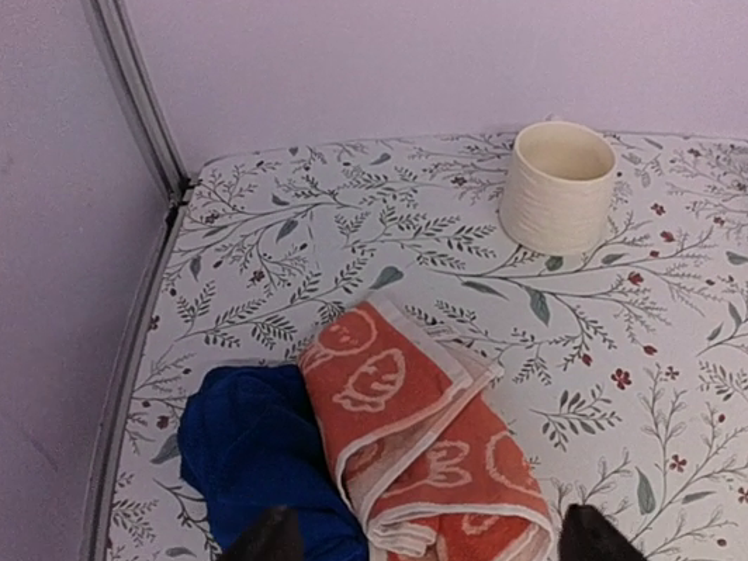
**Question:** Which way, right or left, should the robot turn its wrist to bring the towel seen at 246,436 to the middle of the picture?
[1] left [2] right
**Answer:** 1

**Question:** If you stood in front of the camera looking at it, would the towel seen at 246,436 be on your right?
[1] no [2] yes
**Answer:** 2

